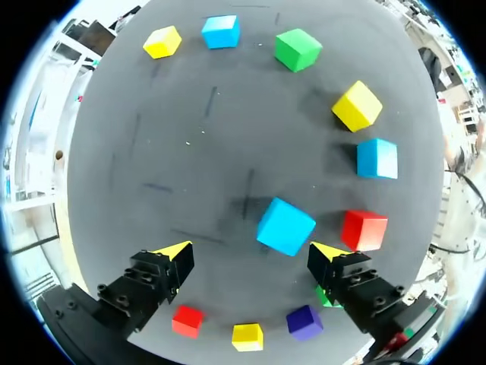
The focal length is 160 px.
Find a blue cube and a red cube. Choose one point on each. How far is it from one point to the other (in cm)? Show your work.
Blue cube: pixel (285, 227), depth ≈ 9.9 cm
Red cube: pixel (365, 227), depth ≈ 9.8 cm
Offset across the image ≈ 6.8 cm
Depth offset = 9.9 - 9.8 = 0.1 cm
Distance = √(offset across the image² + depth offset²) = √(6.8² + 0.1²) = 6.8 cm
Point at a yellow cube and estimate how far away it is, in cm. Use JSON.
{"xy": [358, 108], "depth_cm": 9.2}
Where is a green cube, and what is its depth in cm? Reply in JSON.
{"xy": [302, 52], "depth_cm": 9.1}
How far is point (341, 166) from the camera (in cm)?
12.5
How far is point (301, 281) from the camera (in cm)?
13.4
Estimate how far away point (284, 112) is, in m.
0.125
